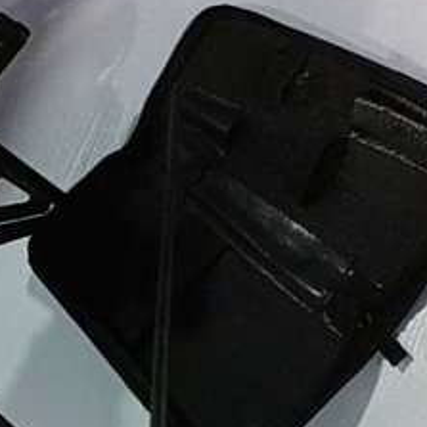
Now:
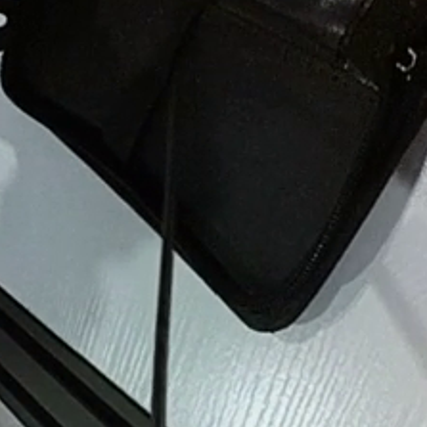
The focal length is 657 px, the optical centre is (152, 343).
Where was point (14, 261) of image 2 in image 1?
[45, 422]
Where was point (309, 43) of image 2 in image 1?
[308, 291]
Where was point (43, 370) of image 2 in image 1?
out of view
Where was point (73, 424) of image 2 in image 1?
out of view
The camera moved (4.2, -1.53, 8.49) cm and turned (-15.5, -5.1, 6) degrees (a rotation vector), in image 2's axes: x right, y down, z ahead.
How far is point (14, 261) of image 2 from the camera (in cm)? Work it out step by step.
In image 1: (45, 422)
Lens distortion: small
Corrected for the turn = (45, 422) rotated by (15.5, 5.1, -6) degrees = (104, 251)
Disparity in x = 104 − 14 = 90 px
Pixels from centre = 104 − 152 = -48 px
Depth = (focal length × move right − pixels from centre × move ahead) / disparity = (657 × 4.2 − (-48) × 8.49) / 90 = (2759.4 − (-407.52)) / 90 = 3166.92 / 90 = 35.2 cm
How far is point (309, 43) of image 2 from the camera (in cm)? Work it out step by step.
In image 1: (308, 291)
Lens distortion: too large to triangulate
Depth by eye ≈ 19.9 cm
